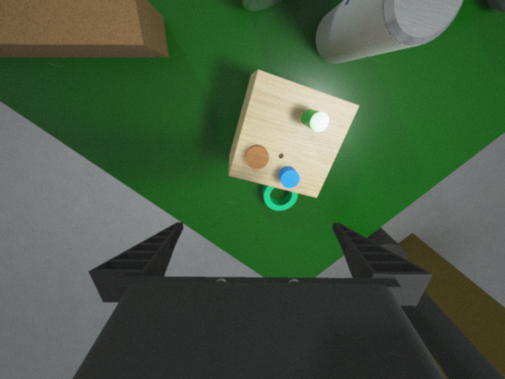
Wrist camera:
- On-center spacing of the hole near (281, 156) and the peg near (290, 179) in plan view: 0.022 m
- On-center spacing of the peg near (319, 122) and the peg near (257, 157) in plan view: 0.063 m
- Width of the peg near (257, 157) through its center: 0.024 m
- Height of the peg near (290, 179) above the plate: 0.014 m
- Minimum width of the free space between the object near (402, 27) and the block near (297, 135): 0.039 m
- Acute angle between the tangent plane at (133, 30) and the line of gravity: 90 deg
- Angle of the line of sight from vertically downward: 25 deg
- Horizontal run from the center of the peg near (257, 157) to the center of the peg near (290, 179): 0.039 m
